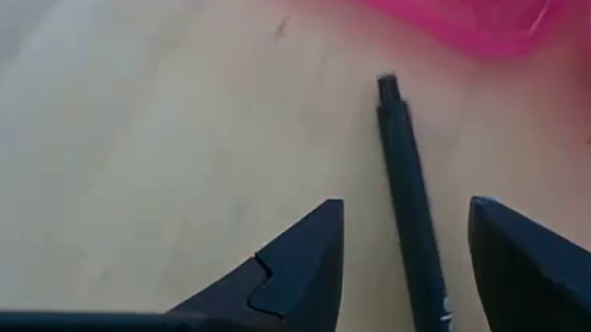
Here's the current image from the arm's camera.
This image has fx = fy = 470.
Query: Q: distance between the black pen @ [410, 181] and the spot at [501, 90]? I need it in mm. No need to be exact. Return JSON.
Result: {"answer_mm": 45}
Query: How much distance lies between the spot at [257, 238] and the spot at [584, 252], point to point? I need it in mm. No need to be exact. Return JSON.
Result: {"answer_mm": 87}
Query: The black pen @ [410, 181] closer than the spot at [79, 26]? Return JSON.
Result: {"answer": true}
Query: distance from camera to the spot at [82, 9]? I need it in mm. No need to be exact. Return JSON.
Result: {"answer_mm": 164}
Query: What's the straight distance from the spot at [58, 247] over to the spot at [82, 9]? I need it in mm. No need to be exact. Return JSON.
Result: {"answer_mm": 79}
